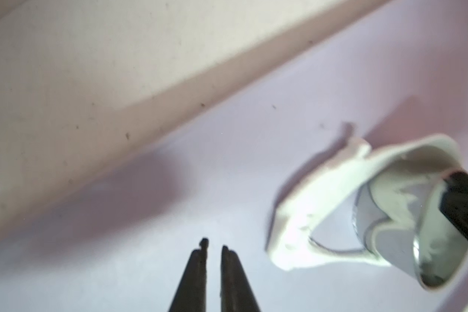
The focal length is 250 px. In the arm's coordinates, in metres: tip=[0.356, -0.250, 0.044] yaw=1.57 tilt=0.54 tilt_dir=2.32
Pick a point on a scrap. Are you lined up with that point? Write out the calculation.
Scrap: at (314, 209)
Spot straight below the gripper: (188, 228)
Error right in the picture ≈ 0.075 m
Error up in the picture ≈ -0.002 m
Picture right, in the arm's axes = (cos(yaw), sin(yaw)) = (cos(1.57), sin(1.57)) = (0.001, 1.000)
Picture up, in the arm's axes = (-sin(yaw), cos(yaw)) = (-1.000, 0.001)
Move = error right × picture right + error up × picture up = 0.075 × (0.001, 1.000) + (-0.002) × (-1.000, 0.001) = (0.002, 0.075) m
New position = tip + move = (0.356, -0.250) + (0.002, 0.075) = (0.358, -0.175) m
Distance to move = √(0.002² + 0.075²) = 0.075 m
Lined up (within 0.02 m)? 0.075 ≥ 0.02, so no
